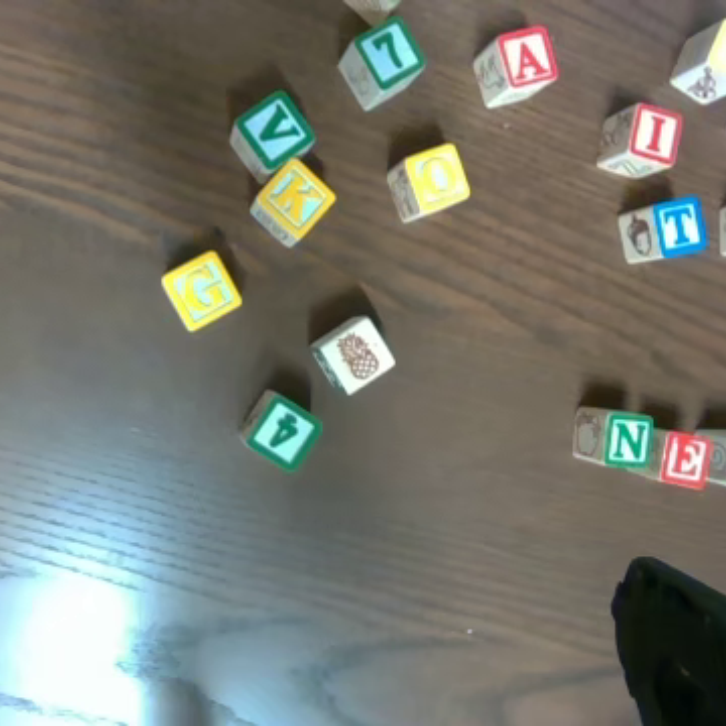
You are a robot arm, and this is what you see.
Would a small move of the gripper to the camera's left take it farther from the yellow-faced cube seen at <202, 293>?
no

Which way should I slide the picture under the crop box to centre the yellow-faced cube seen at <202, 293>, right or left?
right

